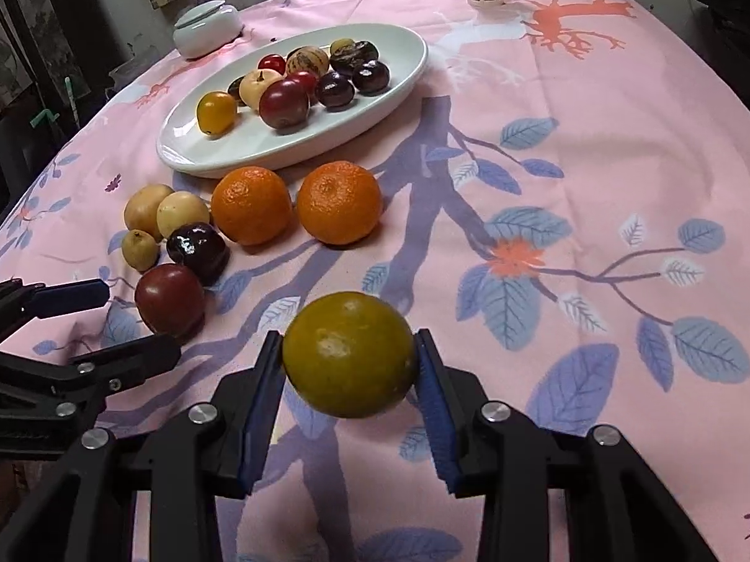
the green-yellow citrus fruit at <349, 364> measured width (mm): 39
range to the green-yellow citrus fruit at <349, 364> (mm): 97
